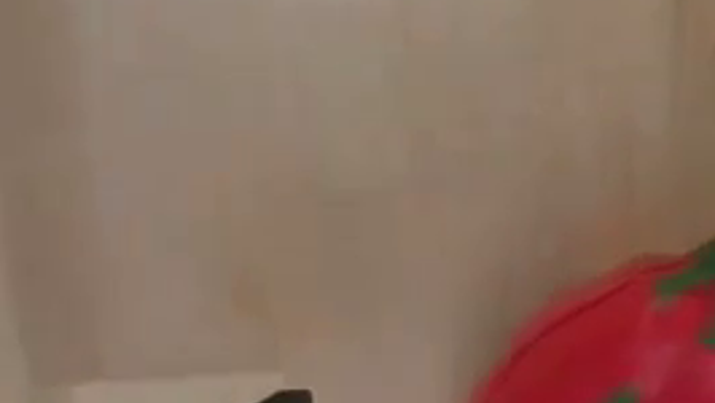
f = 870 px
[INFO] estimated depth of the surface at (452,380): 161 mm
[INFO] distance the surface at (471,14) to the surface at (509,272): 46 mm
[INFO] the surface at (76,55) camera range: 160 mm
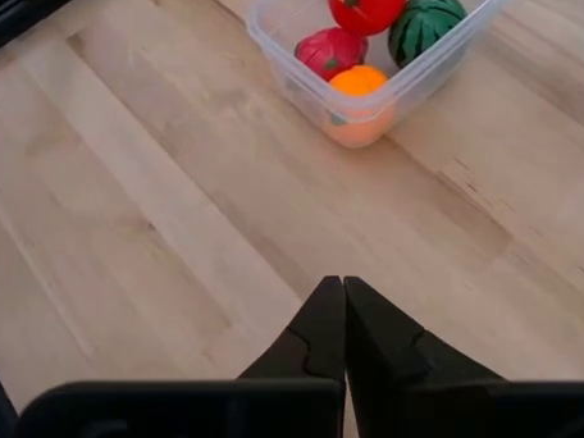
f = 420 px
[INFO] estimated depth of the surface at (218,8): 412 mm
[INFO] distance the surface at (341,72) to the surface at (218,8): 178 mm
[INFO] the surface at (238,181) camera range: 336 mm
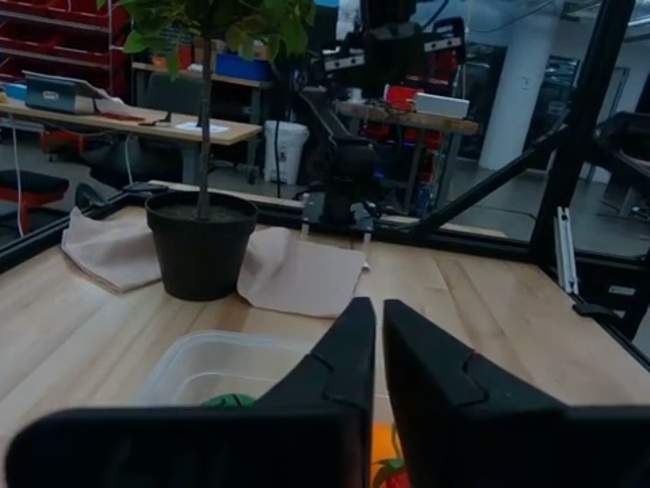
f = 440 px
[INFO] estimated depth of the surface at (129,115): 2267 mm
[INFO] distance the surface at (129,115) to the surface at (14,25): 3317 mm
[INFO] the surface at (641,30) camera range: 4879 mm
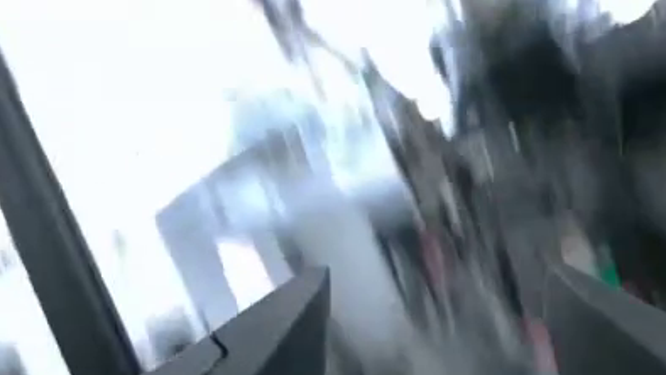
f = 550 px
[INFO] estimated depth of the surface at (264,340): 72 mm
[INFO] distance the surface at (264,340) to the surface at (10,198): 511 mm
[INFO] the surface at (310,289) camera range: 92 mm
